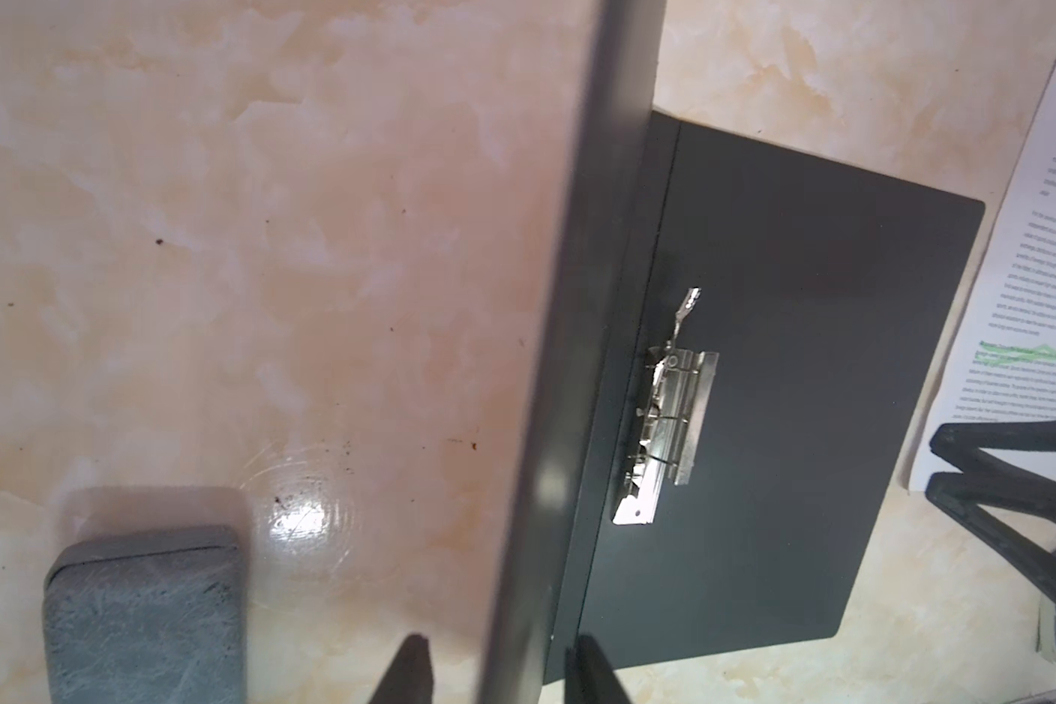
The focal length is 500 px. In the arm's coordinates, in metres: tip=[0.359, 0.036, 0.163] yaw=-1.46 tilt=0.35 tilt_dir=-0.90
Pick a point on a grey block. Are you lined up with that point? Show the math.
Grey block: at (143, 616)
Where the gripper would land: (393, 400)
Error right in the picture ≈ -0.103 m
Error up in the picture ≈ -0.063 m
Picture right, in the arm's axes = (cos(yaw), sin(yaw)) = (cos(-1.46), sin(-1.46)) = (0.111, -0.994)
Picture up, in the arm's axes = (-sin(yaw), cos(yaw)) = (0.994, 0.111)
Move = error right * picture right + error up * picture up = -0.103 * (0.111, -0.994) + (-0.063) * (0.994, 0.111) = (-0.074, 0.095) m
Target = tip + move = (0.359, 0.036) + (-0.074, 0.095) = (0.285, 0.131) m
Distance to move = sqrt((-0.074)^2 + 0.095^2) = 0.120 m
Lined up (within 0.02 m)? 0.120 >= 0.02, so no
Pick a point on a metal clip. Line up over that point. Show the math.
Metal clip: at (683, 372)
Where the gripper would land: (393, 400)
Error right in the picture ≈ 0.155 m
Error up in the picture ≈ 0.001 m
Picture right, in the arm's axes = (cos(yaw), sin(yaw)) = (cos(-1.46), sin(-1.46)) = (0.111, -0.994)
Picture up, in the arm's axes = (-sin(yaw), cos(yaw)) = (0.994, 0.111)
Move = error right * picture right + error up * picture up = 0.155 * (0.111, -0.994) + 0.001 * (0.994, 0.111) = (0.018, -0.154) m
Target = tip + move = (0.359, 0.036) + (0.018, -0.154) = (0.377, -0.118) m
Distance to move = sqrt(0.018^2 + (-0.154)^2) = 0.155 m
Lined up before the move (within 0.02 m)? 0.155 >= 0.02, so no
